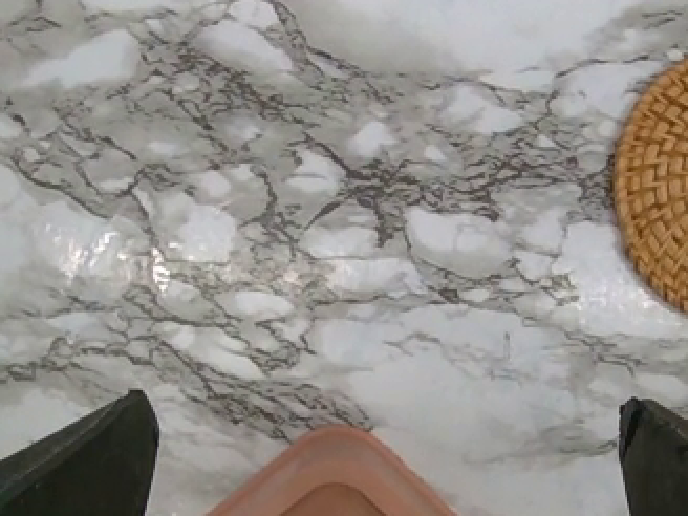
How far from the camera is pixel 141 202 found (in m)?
0.302

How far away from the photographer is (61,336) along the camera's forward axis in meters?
0.299

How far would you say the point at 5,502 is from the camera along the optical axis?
10.0 cm

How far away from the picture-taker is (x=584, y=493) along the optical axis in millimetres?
294

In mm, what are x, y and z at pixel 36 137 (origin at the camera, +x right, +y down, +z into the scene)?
(-108, -42, 304)

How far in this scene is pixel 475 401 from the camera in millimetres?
296

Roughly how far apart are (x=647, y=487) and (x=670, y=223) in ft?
0.616

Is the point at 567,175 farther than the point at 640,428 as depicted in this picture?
Yes

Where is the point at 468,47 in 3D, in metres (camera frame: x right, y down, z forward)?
(0.046, -0.077, 0.305)

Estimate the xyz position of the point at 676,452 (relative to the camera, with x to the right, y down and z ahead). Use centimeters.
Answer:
(4.9, 2.8, 11.5)

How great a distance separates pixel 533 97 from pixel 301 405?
14.2 centimetres

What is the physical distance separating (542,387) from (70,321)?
17.1cm

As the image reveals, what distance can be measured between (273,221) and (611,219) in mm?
125

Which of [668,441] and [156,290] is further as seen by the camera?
[156,290]

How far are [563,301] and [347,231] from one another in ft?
0.274

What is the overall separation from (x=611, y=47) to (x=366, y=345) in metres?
0.144

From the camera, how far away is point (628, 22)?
0.305 metres

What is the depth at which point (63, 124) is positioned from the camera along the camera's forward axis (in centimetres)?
30.4

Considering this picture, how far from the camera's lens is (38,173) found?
0.303m

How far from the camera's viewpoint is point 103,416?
136 millimetres
